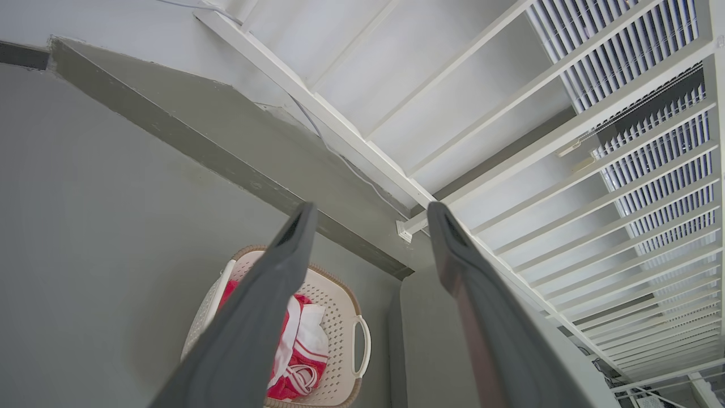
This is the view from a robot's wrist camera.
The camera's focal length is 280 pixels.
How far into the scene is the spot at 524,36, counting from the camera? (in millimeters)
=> 834 mm
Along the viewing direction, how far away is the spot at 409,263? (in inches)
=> 38 in
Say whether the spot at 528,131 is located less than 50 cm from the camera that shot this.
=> Nope
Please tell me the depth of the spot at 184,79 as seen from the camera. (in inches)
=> 26 in
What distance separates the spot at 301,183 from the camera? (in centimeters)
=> 77 cm
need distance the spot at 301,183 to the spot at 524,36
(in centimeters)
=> 81 cm
